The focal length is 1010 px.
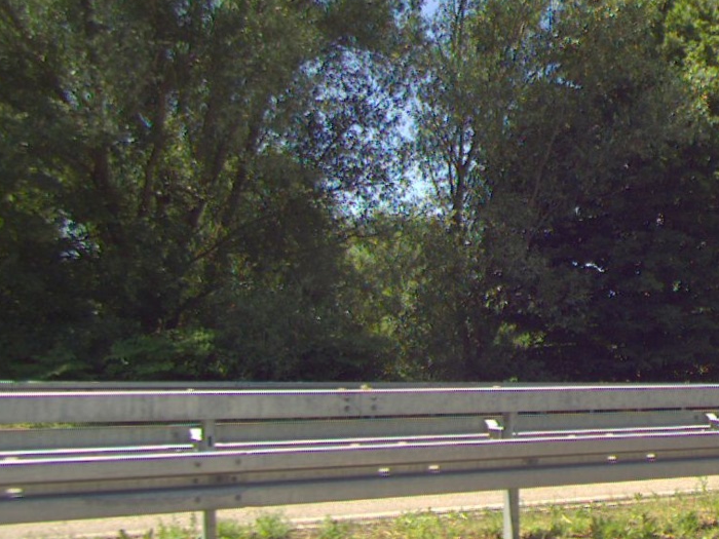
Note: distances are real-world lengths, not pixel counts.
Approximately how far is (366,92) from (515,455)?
85.2 ft

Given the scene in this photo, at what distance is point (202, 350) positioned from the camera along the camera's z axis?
21.3 metres

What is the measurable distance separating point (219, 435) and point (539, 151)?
66.8ft

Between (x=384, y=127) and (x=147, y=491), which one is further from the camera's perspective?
(x=384, y=127)

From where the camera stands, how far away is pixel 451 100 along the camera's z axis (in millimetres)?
23683

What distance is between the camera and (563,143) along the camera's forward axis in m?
27.5

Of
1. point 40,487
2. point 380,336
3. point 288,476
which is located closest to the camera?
point 40,487

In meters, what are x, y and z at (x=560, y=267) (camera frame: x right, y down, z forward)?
(4.85, -0.06, 24.03)

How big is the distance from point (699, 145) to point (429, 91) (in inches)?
304

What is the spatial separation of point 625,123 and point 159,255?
11.3 meters

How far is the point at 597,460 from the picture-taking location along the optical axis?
22.0ft

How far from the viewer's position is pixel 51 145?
23698mm

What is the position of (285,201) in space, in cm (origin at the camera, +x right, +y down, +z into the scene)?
(-170, -157, 2563)

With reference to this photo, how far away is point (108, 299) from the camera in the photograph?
22.9 metres

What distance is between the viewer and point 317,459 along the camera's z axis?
611cm

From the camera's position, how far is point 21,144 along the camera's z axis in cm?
2162

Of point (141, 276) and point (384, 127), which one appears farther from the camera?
point (384, 127)

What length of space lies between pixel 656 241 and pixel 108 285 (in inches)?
524

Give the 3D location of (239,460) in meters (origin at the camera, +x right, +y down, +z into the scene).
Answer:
(-0.65, 1.05, 5.93)

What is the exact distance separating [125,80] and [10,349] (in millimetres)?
5315

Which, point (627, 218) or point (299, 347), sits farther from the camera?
point (627, 218)

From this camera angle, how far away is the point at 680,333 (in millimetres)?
26184

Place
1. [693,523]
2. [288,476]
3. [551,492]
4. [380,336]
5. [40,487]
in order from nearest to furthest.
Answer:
[40,487], [288,476], [693,523], [551,492], [380,336]
